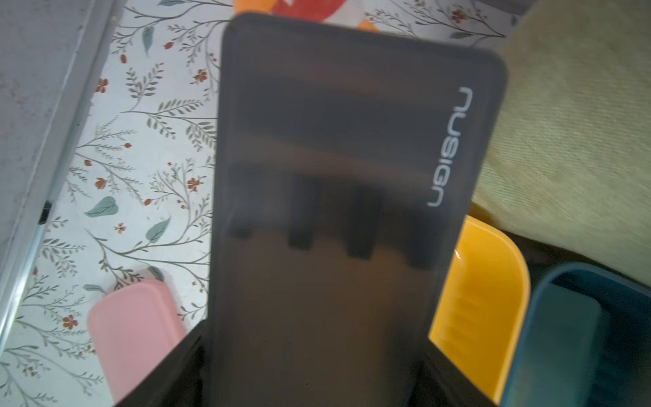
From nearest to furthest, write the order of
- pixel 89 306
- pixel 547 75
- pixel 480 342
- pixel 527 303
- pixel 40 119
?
pixel 547 75, pixel 527 303, pixel 480 342, pixel 89 306, pixel 40 119

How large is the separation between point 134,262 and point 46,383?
142mm

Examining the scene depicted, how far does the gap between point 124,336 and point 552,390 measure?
16.37 inches

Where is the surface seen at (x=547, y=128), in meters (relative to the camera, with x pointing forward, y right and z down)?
(0.139, 0.146, -0.042)

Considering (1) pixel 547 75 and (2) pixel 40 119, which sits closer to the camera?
(1) pixel 547 75

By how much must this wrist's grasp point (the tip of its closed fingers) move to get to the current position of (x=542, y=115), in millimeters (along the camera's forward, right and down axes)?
(43, 142, -100)

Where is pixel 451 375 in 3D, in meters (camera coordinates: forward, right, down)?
(0.067, 0.042, 0.048)

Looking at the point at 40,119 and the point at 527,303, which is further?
the point at 40,119

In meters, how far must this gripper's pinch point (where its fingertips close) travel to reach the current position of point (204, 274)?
0.186

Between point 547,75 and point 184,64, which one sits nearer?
point 547,75

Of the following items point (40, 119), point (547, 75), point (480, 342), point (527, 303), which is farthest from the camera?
point (40, 119)

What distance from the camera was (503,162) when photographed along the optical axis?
0.170m

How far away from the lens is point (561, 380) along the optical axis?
212 millimetres

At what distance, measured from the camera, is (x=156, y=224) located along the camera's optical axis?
0.241m

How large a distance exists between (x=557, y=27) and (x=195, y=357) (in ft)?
0.727

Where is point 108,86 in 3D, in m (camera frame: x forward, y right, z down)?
(0.244, -0.216, -0.116)

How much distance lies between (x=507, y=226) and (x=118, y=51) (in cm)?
42.9

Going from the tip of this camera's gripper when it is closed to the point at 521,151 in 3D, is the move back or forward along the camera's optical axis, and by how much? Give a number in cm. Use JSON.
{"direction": "forward", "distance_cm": 6.0}

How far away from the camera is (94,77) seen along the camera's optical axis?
245 millimetres

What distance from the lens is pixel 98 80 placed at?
0.244 m

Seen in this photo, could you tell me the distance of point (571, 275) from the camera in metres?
0.213

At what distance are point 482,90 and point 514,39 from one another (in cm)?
15.2

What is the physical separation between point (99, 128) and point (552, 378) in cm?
50.3

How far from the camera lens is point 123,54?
24.6 cm

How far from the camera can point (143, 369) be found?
0.234 metres

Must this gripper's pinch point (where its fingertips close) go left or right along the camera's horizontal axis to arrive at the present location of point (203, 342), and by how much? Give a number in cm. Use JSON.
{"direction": "left", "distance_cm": 3.3}

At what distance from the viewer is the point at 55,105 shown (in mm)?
280
